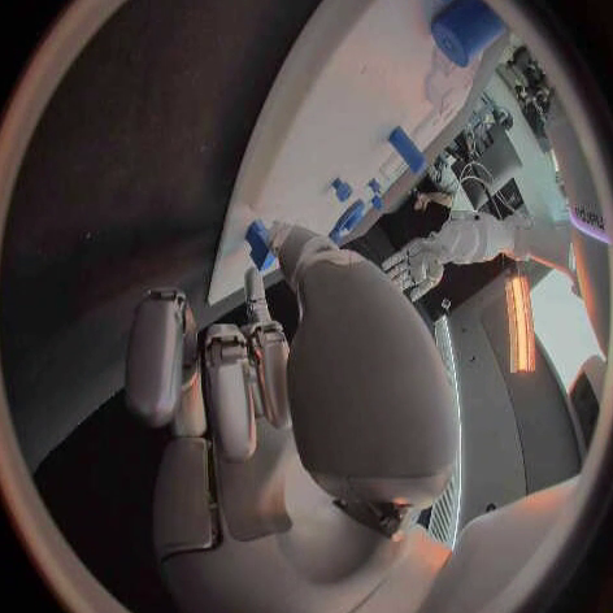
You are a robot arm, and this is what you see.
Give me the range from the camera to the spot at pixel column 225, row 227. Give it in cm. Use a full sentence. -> From the viewpoint of this photo, the spot at pixel column 225, row 227 is 9.3 cm away.
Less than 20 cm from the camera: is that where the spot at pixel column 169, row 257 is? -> Yes.
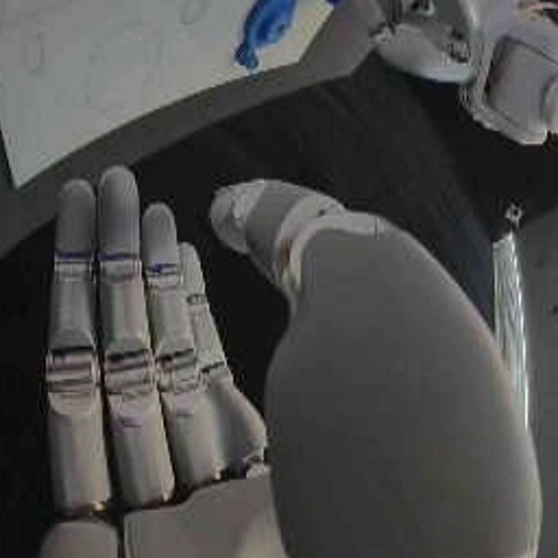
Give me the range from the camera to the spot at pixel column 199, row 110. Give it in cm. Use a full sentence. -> From the viewpoint of this photo, the spot at pixel column 199, row 110 is 31.9 cm away.
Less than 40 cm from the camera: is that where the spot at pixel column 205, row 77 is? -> Yes.
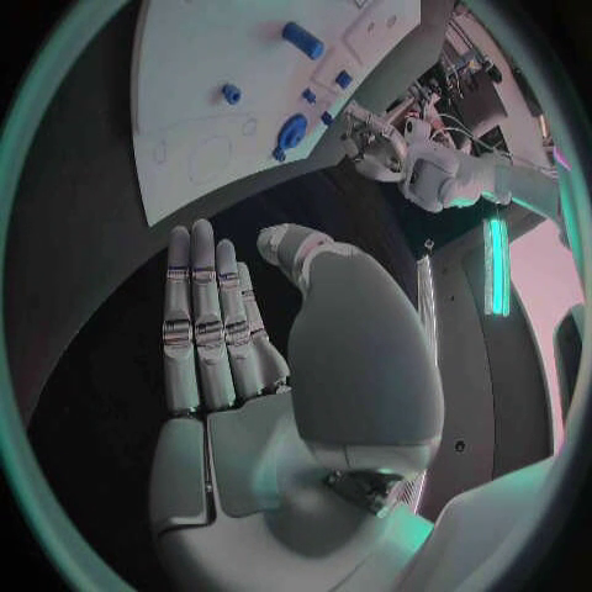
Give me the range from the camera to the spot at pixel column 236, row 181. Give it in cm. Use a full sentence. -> From the viewpoint of this photo, the spot at pixel column 236, row 181 is 25.6 cm away.
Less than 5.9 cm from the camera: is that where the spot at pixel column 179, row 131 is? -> No.
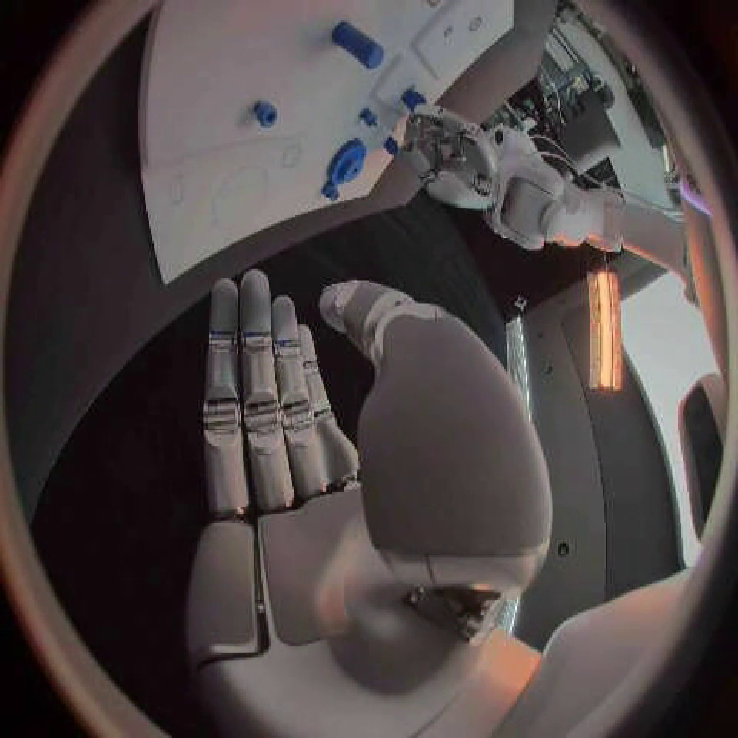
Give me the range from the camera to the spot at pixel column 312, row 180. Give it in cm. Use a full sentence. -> From the viewpoint of this photo, the spot at pixel column 312, row 180 is 22.0 cm away.
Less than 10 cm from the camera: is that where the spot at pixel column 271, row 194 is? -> No.
